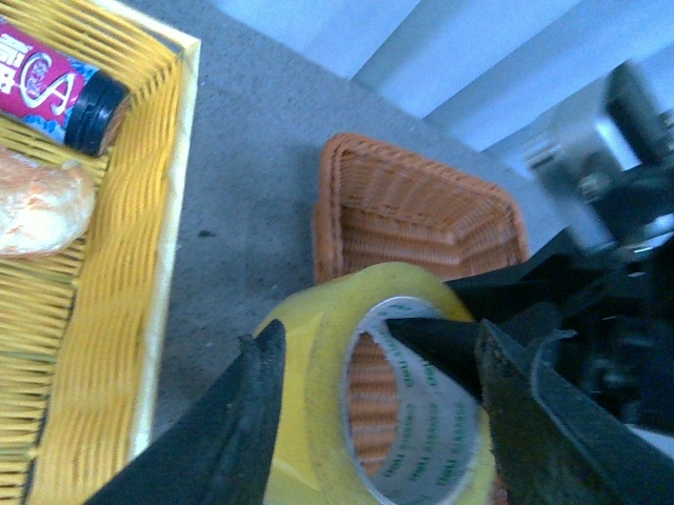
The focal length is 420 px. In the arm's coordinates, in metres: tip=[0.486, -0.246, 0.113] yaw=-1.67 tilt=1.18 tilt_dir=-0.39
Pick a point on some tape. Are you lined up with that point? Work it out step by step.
Tape: pixel (317, 390)
Spot straight below the gripper: (296, 371)
Gap right in the picture ≈ 0.008 m
Gap up in the picture ≈ -0.004 m
Picture right, in the arm's axes = (cos(yaw), sin(yaw)) = (cos(-1.67), sin(-1.67)) = (-0.099, -0.995)
Picture up, in the arm's axes = (-sin(yaw), cos(yaw)) = (0.995, -0.099)
Move = gap right · picture right + gap up · picture up = 0.008 · (-0.099, -0.995) + (-0.004) · (0.995, -0.099) = (-0.005, -0.008) m
Target = tip + move = (0.486, -0.246) + (-0.005, -0.008) = (0.481, -0.254) m
Distance to move = √((-0.005)² + (-0.008)²) = 0.009 m
Lined up (within 0.02 m)? 0.009 < 0.02, so yes
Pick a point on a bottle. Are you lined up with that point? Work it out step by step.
Bottle: pixel (53, 79)
Spot straight below the gripper: (296, 371)
Gap right in the picture ≈ -0.107 m
Gap up in the picture ≈ 0.155 m
Picture right, in the arm's axes = (cos(yaw), sin(yaw)) = (cos(-1.67), sin(-1.67)) = (-0.099, -0.995)
Picture up, in the arm's axes = (-sin(yaw), cos(yaw)) = (0.995, -0.099)
Move = gap right · picture right + gap up · picture up = -0.107 · (-0.099, -0.995) + 0.155 · (0.995, -0.099) = (0.165, 0.091) m
Target = tip + move = (0.486, -0.246) + (0.165, 0.091) = (0.651, -0.155) m
Distance to move = √(0.165² + 0.091²) = 0.188 m
Lined up (within 0.02 m)? 0.188 ≥ 0.02, so no
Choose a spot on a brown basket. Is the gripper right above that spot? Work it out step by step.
Brown basket: pixel (421, 210)
Spot straight below the gripper: (296, 371)
Gap right in the picture ≈ 0.195 m
Gap up in the picture ≈ 0.224 m
Picture right, in the arm's axes = (cos(yaw), sin(yaw)) = (cos(-1.67), sin(-1.67)) = (-0.099, -0.995)
Picture up, in the arm's axes = (-sin(yaw), cos(yaw)) = (0.995, -0.099)
Move = gap right · picture right + gap up · picture up = 0.195 · (-0.099, -0.995) + 0.224 · (0.995, -0.099) = (0.204, -0.216) m
Target = tip + move = (0.486, -0.246) + (0.204, -0.216) = (0.690, -0.462) m
Distance to move = √(0.204² + (-0.216)²) = 0.297 m
Lined up (within 0.02 m)? 0.297 ≥ 0.02, so no
